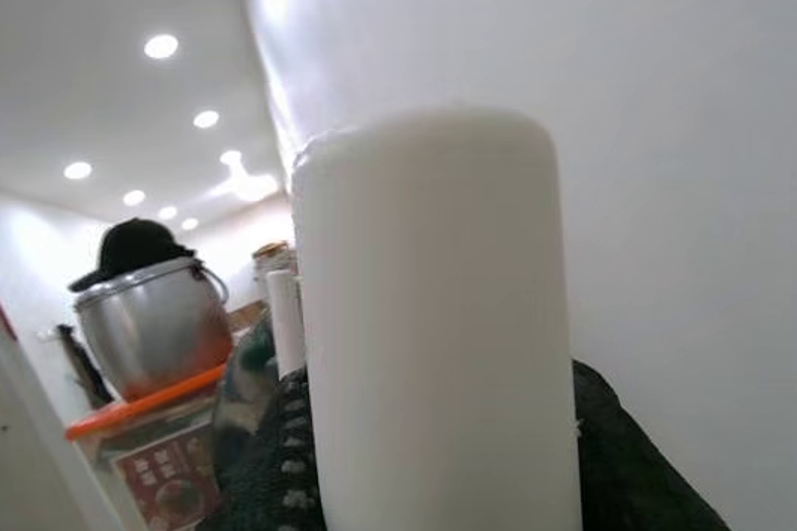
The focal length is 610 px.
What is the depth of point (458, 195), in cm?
5.7
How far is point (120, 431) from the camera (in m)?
1.12
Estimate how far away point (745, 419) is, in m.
0.40
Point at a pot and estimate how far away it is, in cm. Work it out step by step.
Position in the image: (153, 323)
Endpoints: (92, 351), (223, 299)
Span in the image = √((223 - 92)² + (351 - 299)²) = 141 px
Actual span ≈ 27.1 cm
Depth = focal length · actual span / span in the image = 610 · 27.1 / 141 = 117.2 cm
